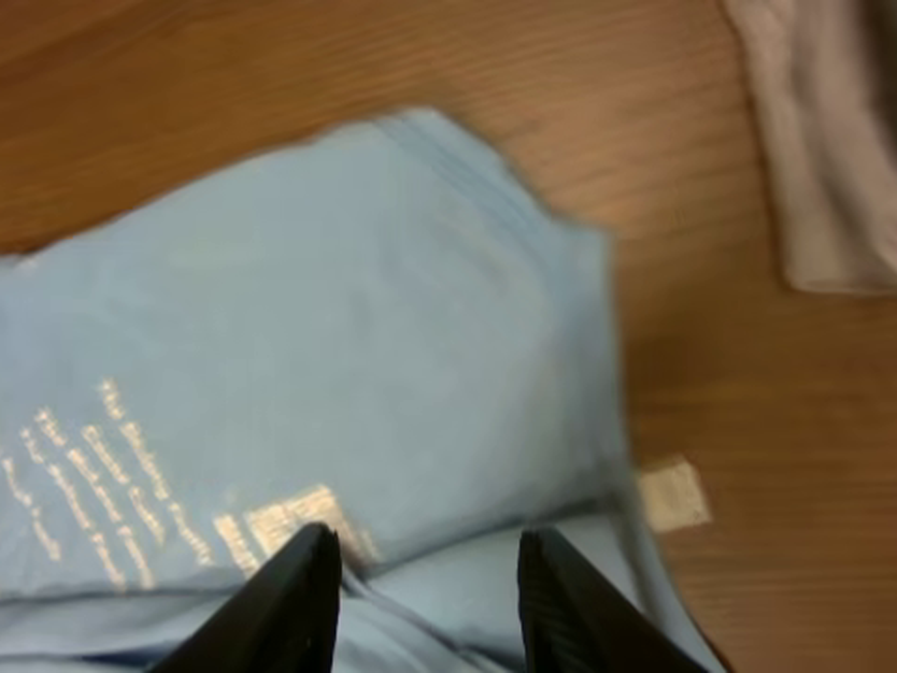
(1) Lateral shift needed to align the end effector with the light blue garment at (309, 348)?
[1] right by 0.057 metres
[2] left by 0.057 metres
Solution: 2
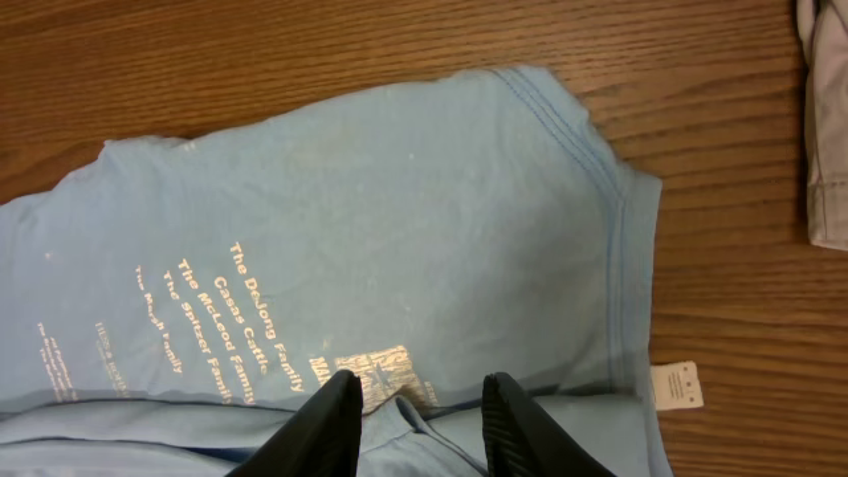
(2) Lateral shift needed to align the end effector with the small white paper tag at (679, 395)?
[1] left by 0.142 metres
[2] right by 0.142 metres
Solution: 2
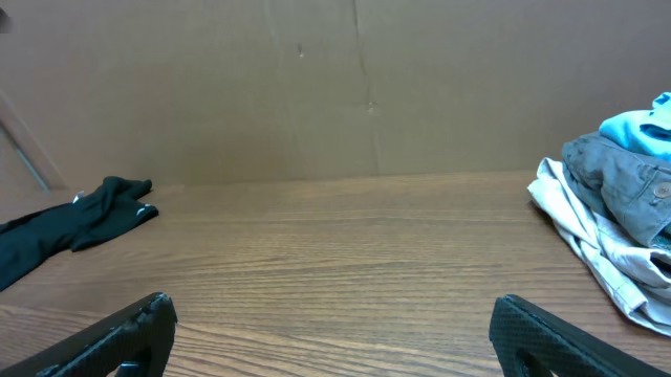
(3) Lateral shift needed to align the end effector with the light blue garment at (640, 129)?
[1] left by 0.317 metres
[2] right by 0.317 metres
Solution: 2
